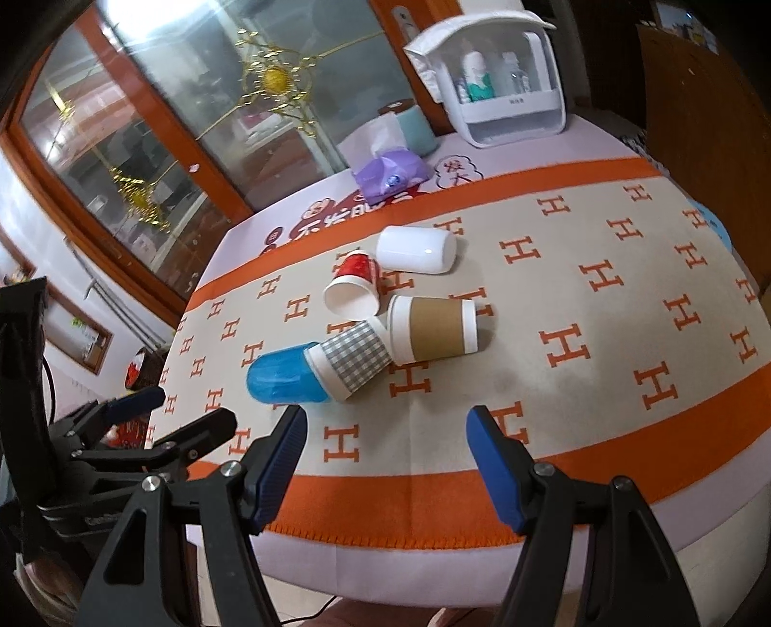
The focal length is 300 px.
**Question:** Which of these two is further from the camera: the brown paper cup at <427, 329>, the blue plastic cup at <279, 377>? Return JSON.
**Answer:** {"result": "blue plastic cup"}

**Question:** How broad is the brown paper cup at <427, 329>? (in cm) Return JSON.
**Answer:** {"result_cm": 8.4}

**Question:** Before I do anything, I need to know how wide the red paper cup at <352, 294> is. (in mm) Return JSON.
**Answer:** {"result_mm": 64}

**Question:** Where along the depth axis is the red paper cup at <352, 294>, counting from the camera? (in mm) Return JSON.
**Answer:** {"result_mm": 373}

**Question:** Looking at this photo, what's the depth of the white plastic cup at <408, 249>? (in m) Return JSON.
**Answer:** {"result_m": 0.364}

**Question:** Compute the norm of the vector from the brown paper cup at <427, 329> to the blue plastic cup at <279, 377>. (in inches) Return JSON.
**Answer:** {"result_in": 7.0}

